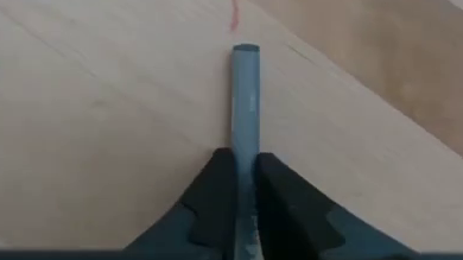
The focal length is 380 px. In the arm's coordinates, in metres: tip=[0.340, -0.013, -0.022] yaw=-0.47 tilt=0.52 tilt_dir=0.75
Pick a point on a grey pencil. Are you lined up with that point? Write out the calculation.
Grey pencil: pixel (246, 102)
Where the gripper would land: (248, 166)
Offset right in the image: about -0.004 m
Offset up in the image: about 0.016 m
Image right, in the arm's axes = (cos(yaw), sin(yaw)) = (cos(-0.47), sin(-0.47)) = (0.892, -0.453)
Image up, in the arm's axes = (-sin(yaw), cos(yaw)) = (0.453, 0.892)
Move = offset right * image right + offset up * image up = -0.004 * (0.892, -0.453) + 0.016 * (0.453, 0.892) = (0.004, 0.016) m
Goal = tip + move = (0.340, -0.013) + (0.004, 0.016) = (0.344, 0.003) m
Distance to move = sqrt(0.004^2 + 0.016^2) = 0.016 m
Lined up (within 0.02 m)? 0.016 < 0.02, so yes
